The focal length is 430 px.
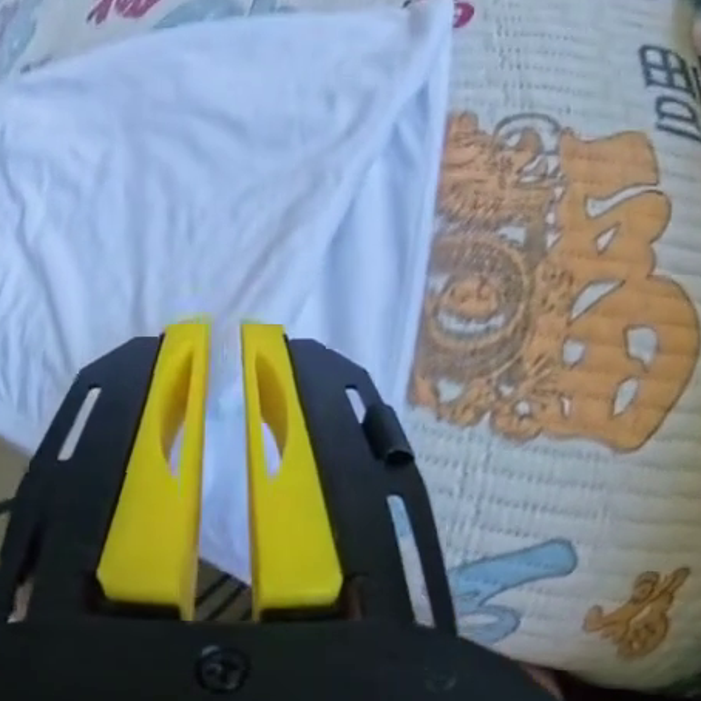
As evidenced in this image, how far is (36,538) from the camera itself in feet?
0.179

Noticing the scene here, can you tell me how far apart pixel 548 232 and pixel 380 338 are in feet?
0.323

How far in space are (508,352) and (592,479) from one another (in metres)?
0.071

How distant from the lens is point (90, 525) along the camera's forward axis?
59 mm

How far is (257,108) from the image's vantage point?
236mm

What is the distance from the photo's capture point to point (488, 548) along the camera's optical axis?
19.3 centimetres

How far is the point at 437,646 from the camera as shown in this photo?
2.05 inches

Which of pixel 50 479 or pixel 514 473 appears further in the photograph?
pixel 514 473

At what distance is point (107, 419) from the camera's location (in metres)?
0.077

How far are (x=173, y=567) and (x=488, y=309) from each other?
0.594 ft

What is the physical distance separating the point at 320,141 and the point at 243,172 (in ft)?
0.158

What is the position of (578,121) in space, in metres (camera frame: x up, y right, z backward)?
(0.116, 0.129, -0.203)

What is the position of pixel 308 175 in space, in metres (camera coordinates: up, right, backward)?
(0.096, -0.020, -0.227)

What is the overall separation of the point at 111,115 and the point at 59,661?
13.52 inches

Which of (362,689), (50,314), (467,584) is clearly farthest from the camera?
(50,314)

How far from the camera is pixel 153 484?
69 millimetres

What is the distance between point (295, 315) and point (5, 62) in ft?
1.563

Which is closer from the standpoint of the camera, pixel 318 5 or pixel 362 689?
pixel 362 689

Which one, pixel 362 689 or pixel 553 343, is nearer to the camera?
pixel 362 689

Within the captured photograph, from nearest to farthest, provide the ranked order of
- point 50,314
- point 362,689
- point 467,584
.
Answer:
point 362,689
point 467,584
point 50,314

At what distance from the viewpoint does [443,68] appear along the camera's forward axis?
21.9cm

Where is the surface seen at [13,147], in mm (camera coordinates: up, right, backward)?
(195, -302, -290)

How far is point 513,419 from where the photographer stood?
7.80 inches
